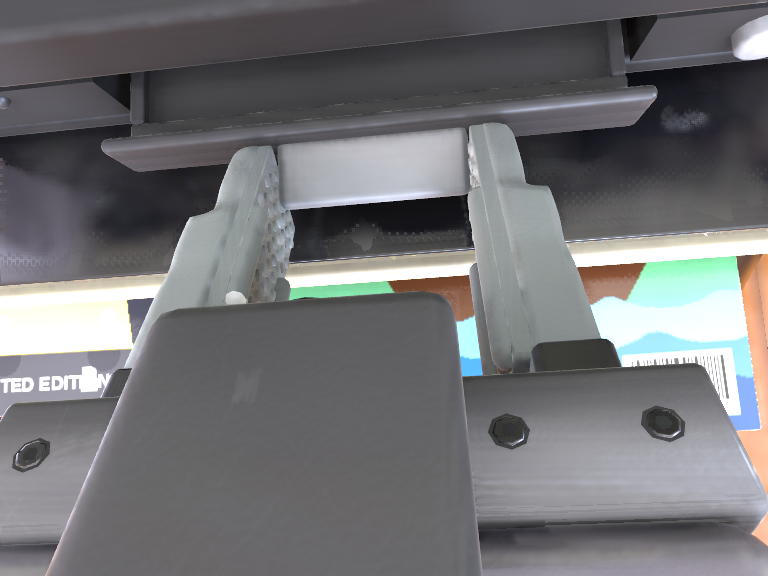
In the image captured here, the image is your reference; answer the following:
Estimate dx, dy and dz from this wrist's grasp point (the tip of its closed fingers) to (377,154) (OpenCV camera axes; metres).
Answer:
(0.001, -0.005, -0.009)

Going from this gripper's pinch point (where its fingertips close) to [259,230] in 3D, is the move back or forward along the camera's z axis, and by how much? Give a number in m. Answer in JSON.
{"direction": "back", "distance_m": 0.032}

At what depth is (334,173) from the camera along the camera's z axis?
0.484ft

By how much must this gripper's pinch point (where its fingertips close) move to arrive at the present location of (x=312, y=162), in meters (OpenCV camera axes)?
(-0.016, -0.003, -0.007)

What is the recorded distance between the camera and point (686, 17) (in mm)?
136

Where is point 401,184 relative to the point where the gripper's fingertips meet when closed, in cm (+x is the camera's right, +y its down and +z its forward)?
(0.7, 0.3, -1.0)

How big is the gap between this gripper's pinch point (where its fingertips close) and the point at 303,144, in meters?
0.021

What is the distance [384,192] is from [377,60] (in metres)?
0.039

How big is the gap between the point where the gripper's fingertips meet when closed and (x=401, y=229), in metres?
0.021

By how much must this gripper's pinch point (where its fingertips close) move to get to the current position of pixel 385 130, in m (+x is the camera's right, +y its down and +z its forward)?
(0.003, -0.011, -0.011)

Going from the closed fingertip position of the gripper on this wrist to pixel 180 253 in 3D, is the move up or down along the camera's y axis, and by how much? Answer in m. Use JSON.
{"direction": "down", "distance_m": 0.022}

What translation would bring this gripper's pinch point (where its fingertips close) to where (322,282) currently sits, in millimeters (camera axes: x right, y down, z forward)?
(-18, 27, 35)

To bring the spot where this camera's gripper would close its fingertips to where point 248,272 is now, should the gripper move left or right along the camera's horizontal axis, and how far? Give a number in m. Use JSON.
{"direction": "left", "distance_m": 0.025}

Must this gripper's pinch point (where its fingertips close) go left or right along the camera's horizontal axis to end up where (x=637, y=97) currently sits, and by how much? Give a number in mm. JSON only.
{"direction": "right", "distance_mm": 62}

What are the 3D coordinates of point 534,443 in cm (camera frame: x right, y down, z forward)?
(1.8, 1.8, 6.7)

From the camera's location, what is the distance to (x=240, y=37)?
0.438 ft

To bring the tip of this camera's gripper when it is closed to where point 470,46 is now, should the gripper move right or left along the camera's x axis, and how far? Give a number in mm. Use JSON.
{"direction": "right", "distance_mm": 25}

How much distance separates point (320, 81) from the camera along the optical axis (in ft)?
0.515

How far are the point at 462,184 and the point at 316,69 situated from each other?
0.053 meters

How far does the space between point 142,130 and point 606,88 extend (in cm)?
12.3
